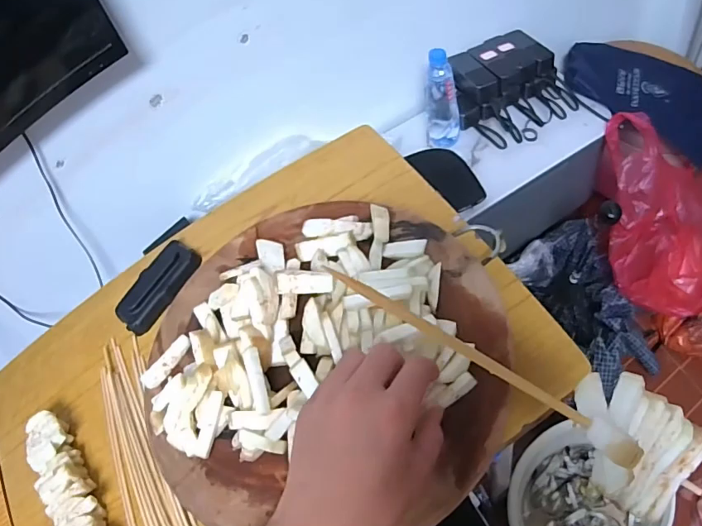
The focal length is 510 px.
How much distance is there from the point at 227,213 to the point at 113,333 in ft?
0.620

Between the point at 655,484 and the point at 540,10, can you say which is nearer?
the point at 655,484

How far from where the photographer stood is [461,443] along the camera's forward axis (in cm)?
34.5

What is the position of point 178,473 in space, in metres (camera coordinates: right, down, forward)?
(-0.146, 0.169, 0.378)

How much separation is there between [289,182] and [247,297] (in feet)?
0.688

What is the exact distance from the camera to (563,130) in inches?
39.91

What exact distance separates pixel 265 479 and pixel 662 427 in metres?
0.286

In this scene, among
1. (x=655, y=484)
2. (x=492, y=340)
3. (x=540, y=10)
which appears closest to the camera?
(x=655, y=484)

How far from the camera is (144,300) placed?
51.3cm

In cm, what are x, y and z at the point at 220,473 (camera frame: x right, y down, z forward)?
(-10.7, 16.3, 37.0)

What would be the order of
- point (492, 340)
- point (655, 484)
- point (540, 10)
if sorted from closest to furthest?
point (655, 484)
point (492, 340)
point (540, 10)

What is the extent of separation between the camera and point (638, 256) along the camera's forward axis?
971 millimetres

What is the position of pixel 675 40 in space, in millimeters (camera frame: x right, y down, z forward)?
(989, -745, 1260)

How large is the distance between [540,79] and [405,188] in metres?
0.701

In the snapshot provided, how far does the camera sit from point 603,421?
18.4 centimetres

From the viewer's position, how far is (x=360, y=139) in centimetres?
59.3

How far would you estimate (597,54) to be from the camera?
113.8cm

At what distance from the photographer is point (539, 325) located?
16.57 inches

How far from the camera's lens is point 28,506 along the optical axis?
0.435 metres

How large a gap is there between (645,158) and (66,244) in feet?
3.715

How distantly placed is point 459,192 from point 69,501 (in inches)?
32.44
